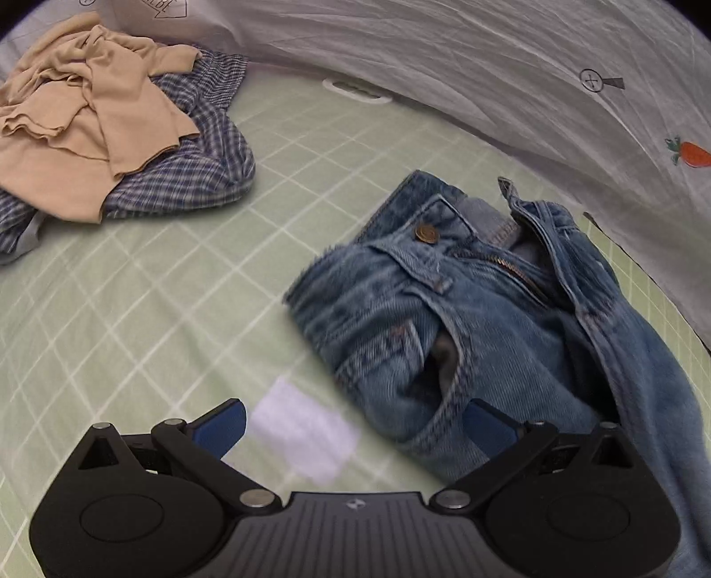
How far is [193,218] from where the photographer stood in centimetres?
22.6

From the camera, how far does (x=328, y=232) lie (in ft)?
0.775

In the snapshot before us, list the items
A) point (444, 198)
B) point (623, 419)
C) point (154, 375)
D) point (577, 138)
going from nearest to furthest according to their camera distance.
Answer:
point (623, 419), point (154, 375), point (444, 198), point (577, 138)

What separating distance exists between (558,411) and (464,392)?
57 mm

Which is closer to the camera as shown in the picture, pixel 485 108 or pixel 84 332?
pixel 84 332

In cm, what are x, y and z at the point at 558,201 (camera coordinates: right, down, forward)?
(23.1, -14.1, 31.0)

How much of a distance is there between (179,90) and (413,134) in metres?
0.262

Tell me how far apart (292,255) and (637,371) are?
0.753ft

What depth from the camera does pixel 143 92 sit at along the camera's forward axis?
8.89 inches

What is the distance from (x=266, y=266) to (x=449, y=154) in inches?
9.08

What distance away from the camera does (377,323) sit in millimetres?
157

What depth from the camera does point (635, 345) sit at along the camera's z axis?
0.138m

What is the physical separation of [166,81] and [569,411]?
45.4 centimetres

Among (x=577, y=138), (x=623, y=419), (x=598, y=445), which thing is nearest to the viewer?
(x=598, y=445)

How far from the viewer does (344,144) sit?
0.947ft

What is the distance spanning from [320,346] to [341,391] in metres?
0.033

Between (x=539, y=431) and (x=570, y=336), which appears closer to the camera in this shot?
(x=539, y=431)

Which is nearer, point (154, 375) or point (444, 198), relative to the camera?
point (154, 375)

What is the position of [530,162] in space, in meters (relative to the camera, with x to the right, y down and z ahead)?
(0.207, -0.191, 0.320)

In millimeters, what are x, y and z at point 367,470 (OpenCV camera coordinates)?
(6, 80, 170)

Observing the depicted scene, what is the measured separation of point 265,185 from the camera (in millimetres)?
250

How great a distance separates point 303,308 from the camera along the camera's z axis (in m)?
0.176

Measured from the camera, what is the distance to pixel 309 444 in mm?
172
